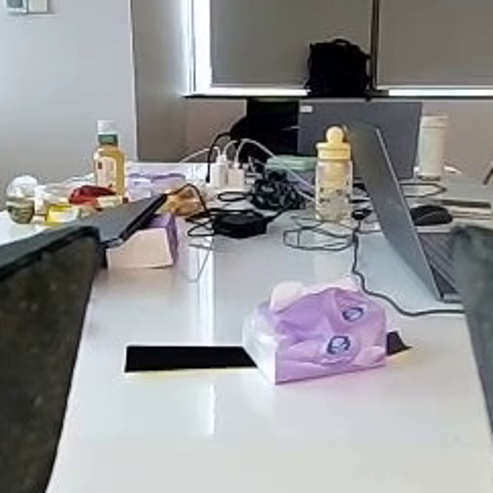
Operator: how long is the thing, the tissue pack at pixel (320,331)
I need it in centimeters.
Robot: 14cm
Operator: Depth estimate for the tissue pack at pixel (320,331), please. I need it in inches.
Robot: 22in
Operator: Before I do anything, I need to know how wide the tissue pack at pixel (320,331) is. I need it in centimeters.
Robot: 8cm
